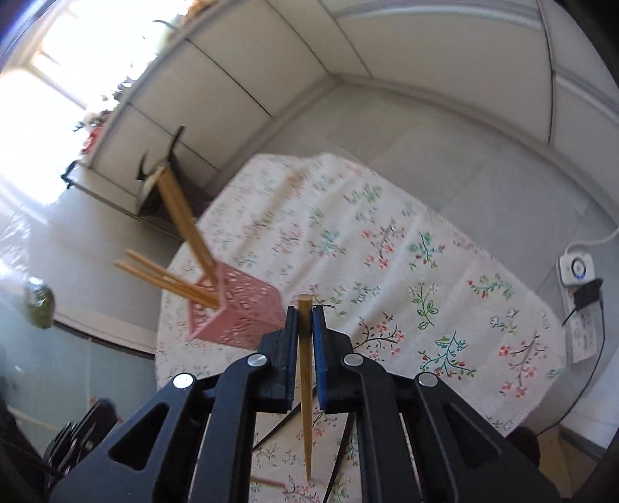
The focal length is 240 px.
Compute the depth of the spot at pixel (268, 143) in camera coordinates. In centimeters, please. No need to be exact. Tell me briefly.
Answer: Its depth is about 118 centimeters.
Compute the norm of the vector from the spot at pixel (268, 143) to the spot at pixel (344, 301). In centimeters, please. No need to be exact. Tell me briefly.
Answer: roughly 116 centimeters
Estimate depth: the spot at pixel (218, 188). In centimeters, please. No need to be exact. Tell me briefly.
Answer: Around 126 centimeters.
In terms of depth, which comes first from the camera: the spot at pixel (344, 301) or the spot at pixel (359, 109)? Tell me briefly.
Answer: The closer one is the spot at pixel (344, 301).
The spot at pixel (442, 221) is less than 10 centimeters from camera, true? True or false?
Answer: False
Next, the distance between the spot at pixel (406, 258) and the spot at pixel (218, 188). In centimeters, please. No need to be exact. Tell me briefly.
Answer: Roughly 125 centimeters in a straight line.
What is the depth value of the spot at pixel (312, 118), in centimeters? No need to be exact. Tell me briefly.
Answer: Depth: 104 centimeters.
